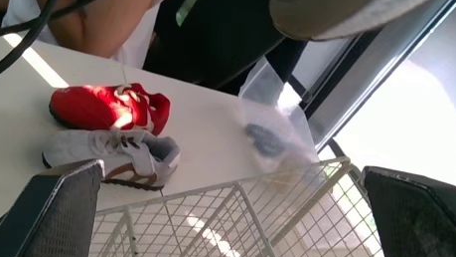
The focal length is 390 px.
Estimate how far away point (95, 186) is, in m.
0.101
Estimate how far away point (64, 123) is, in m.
0.532
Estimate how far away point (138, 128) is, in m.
0.546
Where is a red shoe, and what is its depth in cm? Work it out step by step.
Location: (87, 107)
Opposite edges: (50, 102), (169, 111)
Size in pixels = √((169 − 50)² + (111 − 102)²) = 119 px
Actual size ≈ 17.0 cm
Distance = focal length × actual size ÷ size in pixels = 390 × 17.0 ÷ 119 = 55.7 cm
